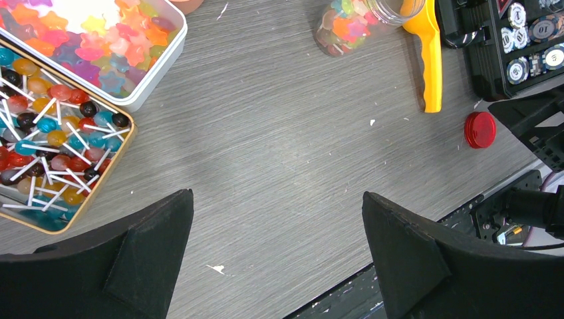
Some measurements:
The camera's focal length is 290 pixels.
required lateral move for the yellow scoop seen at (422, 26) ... right
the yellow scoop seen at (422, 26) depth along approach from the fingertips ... 12.2 in
